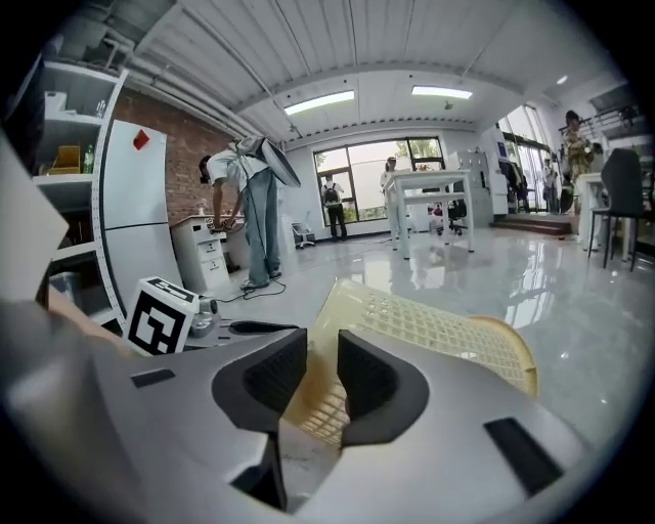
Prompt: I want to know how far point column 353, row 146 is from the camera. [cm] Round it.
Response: 367cm

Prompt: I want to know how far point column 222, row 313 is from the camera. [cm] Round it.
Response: 81cm

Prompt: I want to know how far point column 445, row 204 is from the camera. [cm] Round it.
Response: 151cm

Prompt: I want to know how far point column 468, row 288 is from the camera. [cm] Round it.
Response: 63cm

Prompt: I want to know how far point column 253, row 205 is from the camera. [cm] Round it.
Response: 107cm

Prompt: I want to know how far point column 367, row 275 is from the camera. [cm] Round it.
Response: 111cm

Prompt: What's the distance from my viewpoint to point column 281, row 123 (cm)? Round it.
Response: 274cm

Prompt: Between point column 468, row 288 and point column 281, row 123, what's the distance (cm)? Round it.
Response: 415cm

